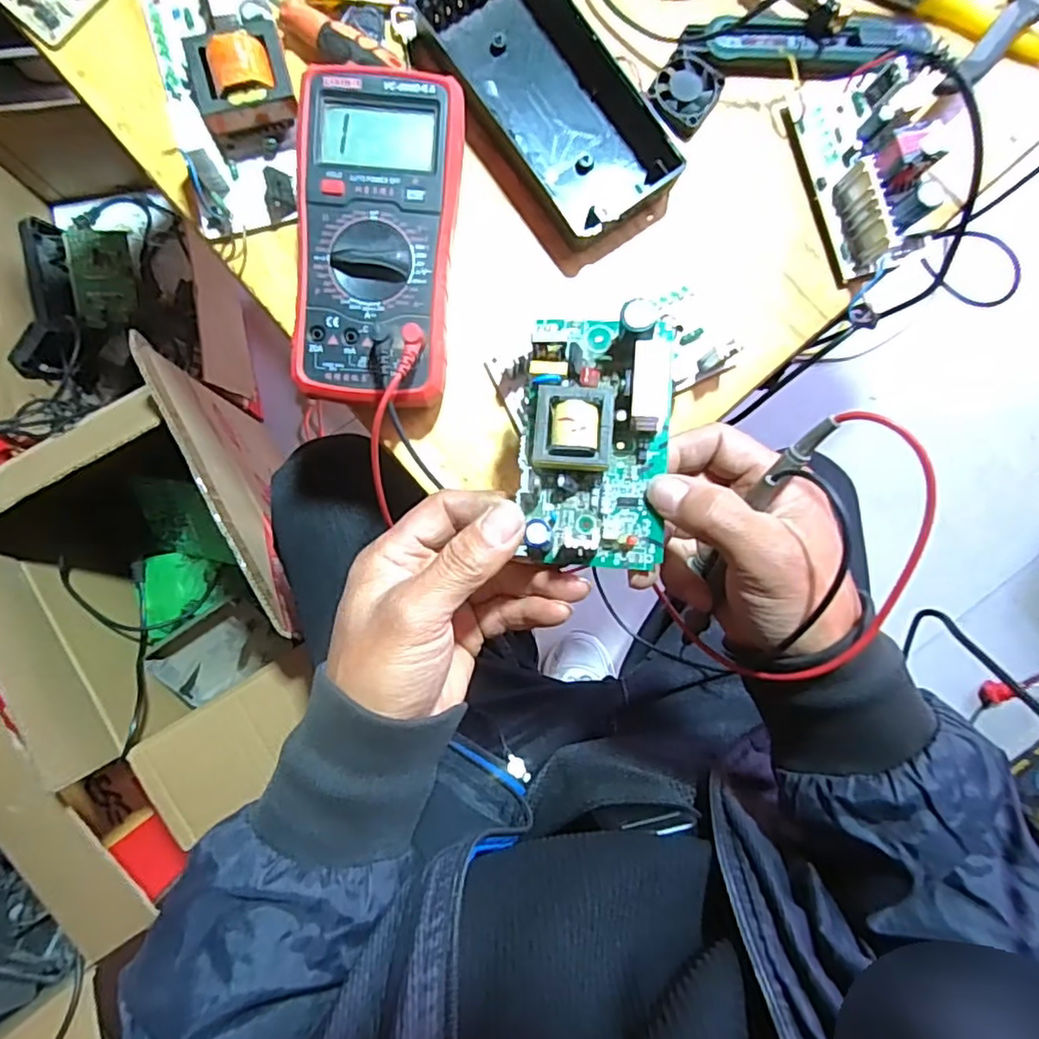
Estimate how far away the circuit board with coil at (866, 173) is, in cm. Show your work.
Endpoints: (808, 83), (870, 278)
True size ≈ 12.9 cm
Size in the image = sqrt((870 - 808)^2 + (278 - 83)^2) = 205 px
Focal length ≈ 620 px
Distance = focal length * true size / size in the image = 620 * 12.9 / 205 = 39.0 cm
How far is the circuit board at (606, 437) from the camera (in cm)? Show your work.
Endpoints: (628, 302), (612, 569)
True size ≈ 12.9 cm
Size in the image = sqrt((628 - 612)^2 + (569 - 302)^2) = 267 px
Distance = focal length * true size / size in the image = 620 * 12.9 / 267 = 30.0 cm
